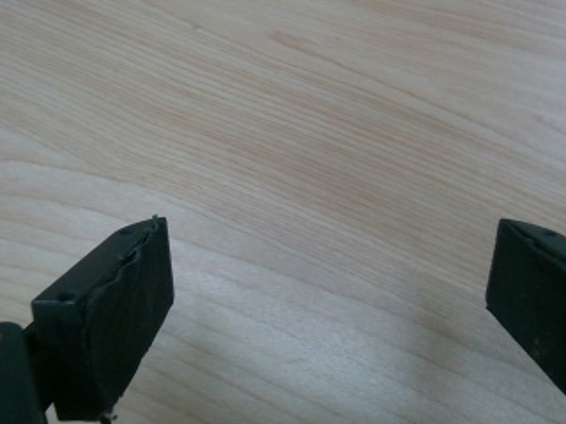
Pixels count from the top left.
- Now find how far pixel 197,22 is from pixel 531,151. [centimetres]
= 15.4
- Now find how far pixel 135,324 is from pixel 198,200. [centimetres]
= 6.6
- Now find how far pixel 308,260 is from pixel 462,198. [centimetres]
= 6.0
- Does pixel 135,324 fall at a range of less than 4.7 centimetres from the camera?
= No
